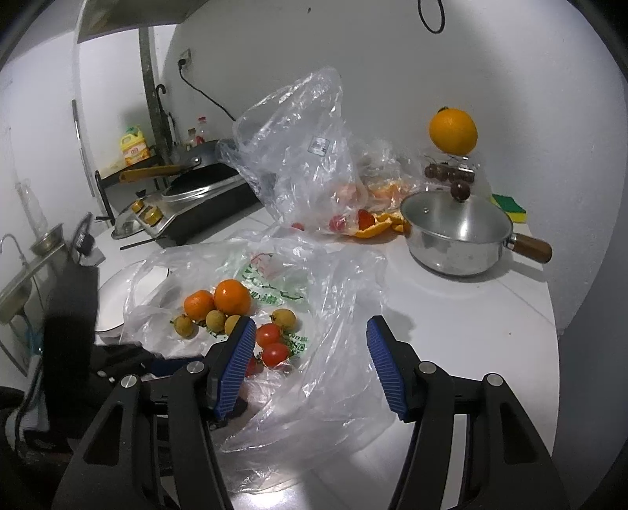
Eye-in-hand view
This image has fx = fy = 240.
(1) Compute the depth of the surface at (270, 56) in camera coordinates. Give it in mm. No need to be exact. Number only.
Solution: 541
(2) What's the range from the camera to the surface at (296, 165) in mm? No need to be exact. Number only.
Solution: 375
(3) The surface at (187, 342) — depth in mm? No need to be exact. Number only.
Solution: 246
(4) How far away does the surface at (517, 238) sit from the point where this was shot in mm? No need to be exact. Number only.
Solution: 221
